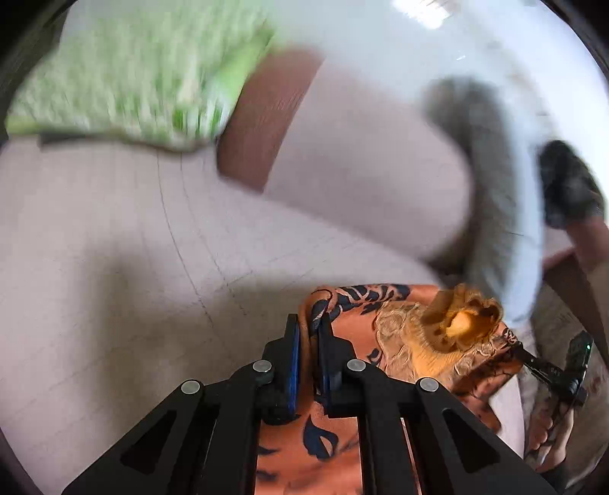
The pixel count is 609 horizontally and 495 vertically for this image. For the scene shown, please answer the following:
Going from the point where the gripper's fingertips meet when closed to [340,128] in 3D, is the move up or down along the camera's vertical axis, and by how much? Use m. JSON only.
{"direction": "up", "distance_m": 0.168}

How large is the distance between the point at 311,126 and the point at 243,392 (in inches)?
9.37

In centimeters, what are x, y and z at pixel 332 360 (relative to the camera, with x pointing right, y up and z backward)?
(1.0, -4.0, -8.4)

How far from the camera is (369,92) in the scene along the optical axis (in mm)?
208

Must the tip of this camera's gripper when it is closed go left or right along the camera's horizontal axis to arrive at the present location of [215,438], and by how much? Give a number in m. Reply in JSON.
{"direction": "left", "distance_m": 0.023}

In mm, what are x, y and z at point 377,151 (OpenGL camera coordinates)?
(82, 116, -239)

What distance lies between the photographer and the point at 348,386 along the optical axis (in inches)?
2.80

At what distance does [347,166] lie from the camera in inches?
9.72

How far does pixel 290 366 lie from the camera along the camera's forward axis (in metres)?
0.078

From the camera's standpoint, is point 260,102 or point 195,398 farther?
point 260,102

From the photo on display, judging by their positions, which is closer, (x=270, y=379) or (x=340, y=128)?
(x=270, y=379)

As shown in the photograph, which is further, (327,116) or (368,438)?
(327,116)

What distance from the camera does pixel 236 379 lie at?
0.070 m

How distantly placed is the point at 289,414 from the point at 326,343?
37mm

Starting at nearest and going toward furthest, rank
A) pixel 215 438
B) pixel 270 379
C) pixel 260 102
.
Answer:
pixel 215 438, pixel 270 379, pixel 260 102

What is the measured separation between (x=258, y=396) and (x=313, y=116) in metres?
0.242

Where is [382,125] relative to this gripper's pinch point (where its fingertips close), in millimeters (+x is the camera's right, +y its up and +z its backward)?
(87, 179, -94)

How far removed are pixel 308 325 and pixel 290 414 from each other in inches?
1.94

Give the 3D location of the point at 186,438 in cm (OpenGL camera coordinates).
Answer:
(-3.3, -5.1, -4.4)

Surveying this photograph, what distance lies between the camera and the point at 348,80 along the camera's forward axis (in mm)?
200

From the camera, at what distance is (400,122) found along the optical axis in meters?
0.225

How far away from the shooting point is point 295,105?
0.209 m

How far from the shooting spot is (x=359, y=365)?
0.077 m

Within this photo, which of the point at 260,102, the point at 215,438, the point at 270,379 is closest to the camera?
the point at 215,438

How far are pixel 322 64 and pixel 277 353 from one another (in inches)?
10.39

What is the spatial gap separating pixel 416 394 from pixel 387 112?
0.869 feet

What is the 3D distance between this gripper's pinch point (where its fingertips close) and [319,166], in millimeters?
175
